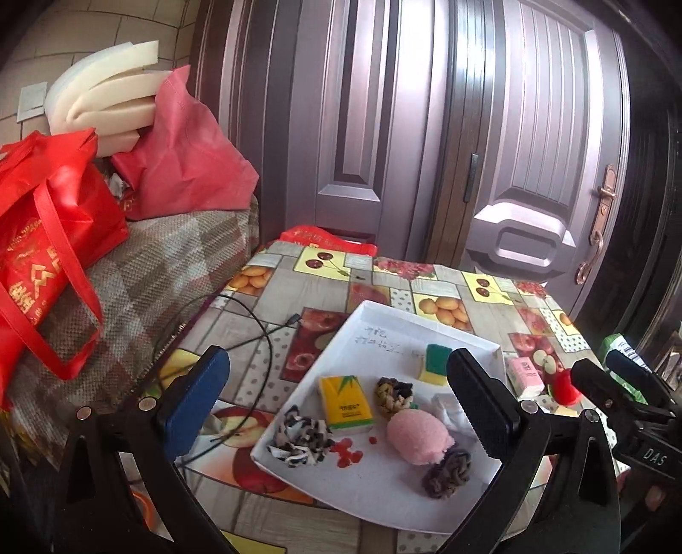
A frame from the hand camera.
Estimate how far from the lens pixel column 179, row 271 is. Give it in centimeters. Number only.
44.9
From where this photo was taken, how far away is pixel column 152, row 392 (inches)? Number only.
10.1
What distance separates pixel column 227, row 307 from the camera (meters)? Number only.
0.428
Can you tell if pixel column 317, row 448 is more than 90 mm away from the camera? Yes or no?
Yes.
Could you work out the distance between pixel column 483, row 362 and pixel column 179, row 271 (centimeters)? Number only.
57.5
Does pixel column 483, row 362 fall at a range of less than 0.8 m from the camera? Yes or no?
Yes.
